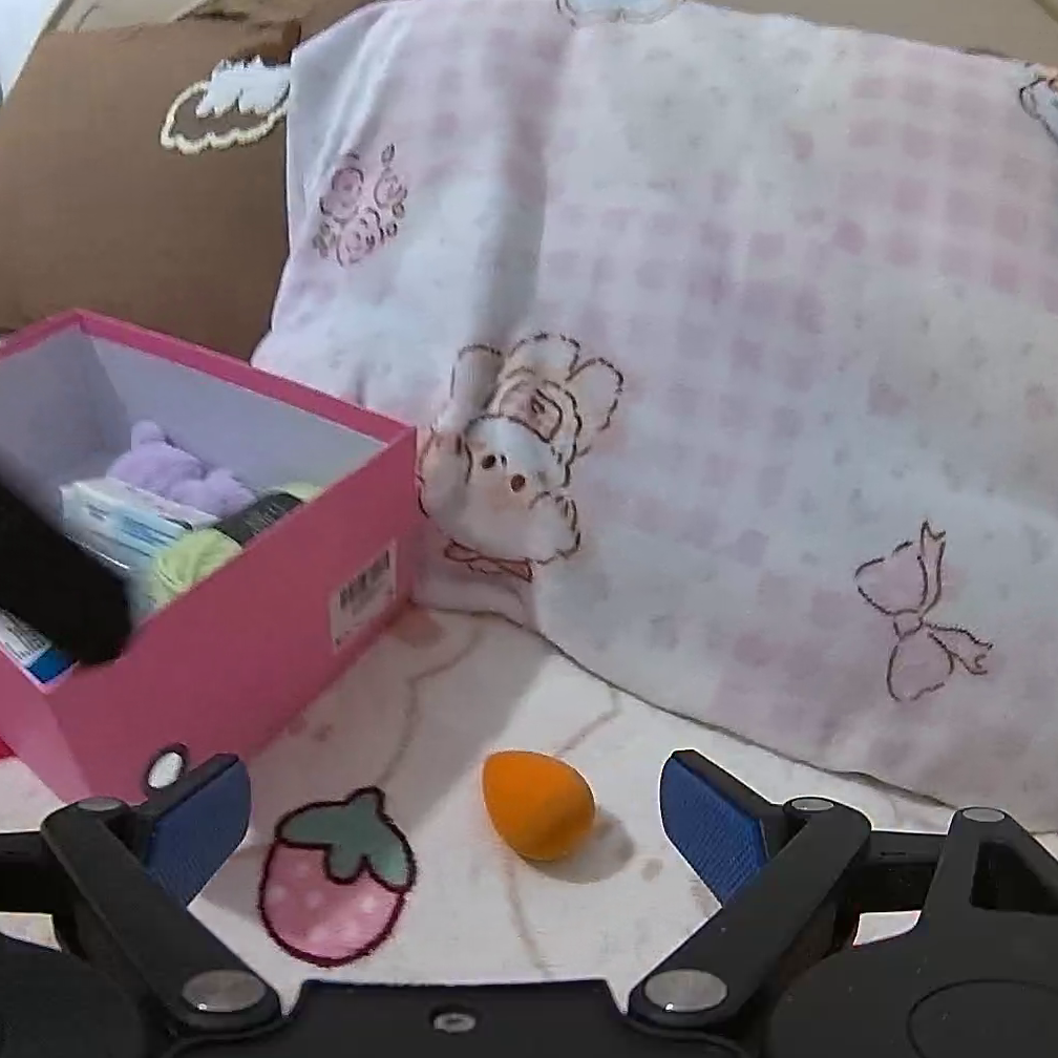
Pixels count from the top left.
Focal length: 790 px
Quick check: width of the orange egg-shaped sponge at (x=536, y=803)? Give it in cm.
~4.4 centimetres

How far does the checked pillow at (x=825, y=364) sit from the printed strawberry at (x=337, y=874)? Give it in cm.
~30.4 centimetres

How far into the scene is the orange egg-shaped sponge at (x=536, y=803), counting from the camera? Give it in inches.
~11.4 inches

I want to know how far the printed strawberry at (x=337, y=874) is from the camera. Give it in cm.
~28.9 centimetres

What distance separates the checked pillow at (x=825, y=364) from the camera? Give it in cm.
~31.8 centimetres

